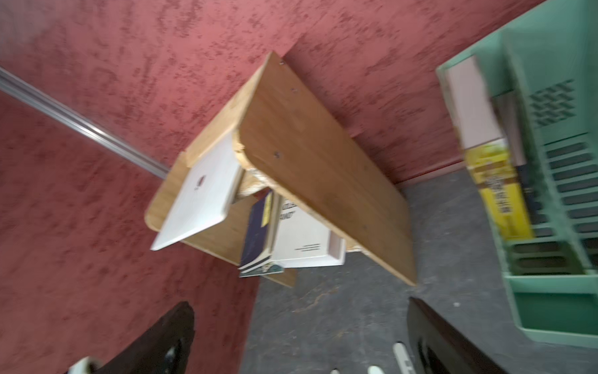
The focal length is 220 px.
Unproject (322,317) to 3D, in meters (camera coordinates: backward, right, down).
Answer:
(-0.617, 0.066, 0.334)

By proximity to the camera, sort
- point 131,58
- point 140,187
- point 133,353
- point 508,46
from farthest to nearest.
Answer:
point 140,187, point 131,58, point 508,46, point 133,353

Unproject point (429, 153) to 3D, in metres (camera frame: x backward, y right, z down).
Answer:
(-0.558, 0.323, -0.078)

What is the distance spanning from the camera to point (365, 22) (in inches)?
14.42

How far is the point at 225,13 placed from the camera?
1.271 feet

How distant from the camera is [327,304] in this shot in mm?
626

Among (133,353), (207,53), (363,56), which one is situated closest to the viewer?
(133,353)

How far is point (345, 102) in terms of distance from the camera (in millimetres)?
490

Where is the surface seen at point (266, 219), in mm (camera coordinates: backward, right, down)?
(-582, -84, 78)

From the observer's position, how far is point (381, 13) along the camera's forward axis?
0.354 m

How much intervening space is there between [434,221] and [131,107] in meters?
0.829

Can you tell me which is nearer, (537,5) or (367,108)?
(537,5)

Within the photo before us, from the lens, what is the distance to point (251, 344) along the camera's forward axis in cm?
75.9

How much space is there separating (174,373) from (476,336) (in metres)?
0.498

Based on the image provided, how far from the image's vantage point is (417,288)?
0.486m

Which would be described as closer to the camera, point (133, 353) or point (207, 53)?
point (133, 353)

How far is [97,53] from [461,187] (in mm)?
868

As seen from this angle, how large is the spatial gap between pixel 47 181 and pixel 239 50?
63.9cm

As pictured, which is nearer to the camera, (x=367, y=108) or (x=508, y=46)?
(x=508, y=46)

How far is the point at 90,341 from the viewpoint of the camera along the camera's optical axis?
0.570 m

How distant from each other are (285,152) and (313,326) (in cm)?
52.2

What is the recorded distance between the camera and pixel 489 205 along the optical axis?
13.25 inches

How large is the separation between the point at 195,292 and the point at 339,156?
0.689 meters
